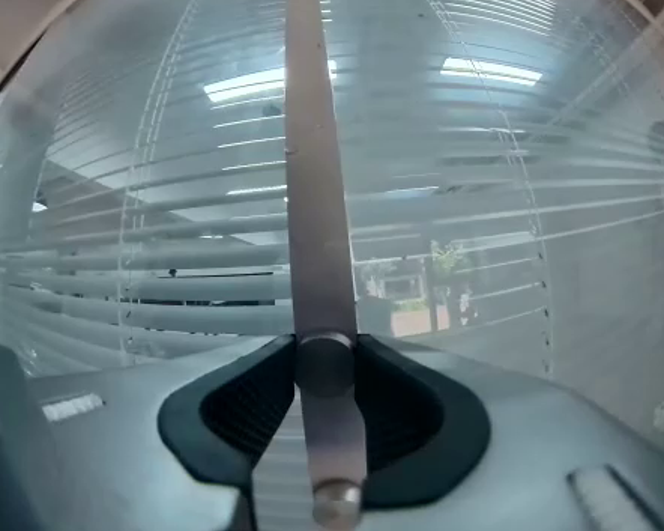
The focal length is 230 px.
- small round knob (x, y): column 323, row 366
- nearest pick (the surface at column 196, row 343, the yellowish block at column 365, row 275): Not in the image.
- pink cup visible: No.
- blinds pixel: column 479, row 179
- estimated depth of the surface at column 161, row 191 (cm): 17
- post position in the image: column 308, row 118
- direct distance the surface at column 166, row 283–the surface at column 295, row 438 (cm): 15
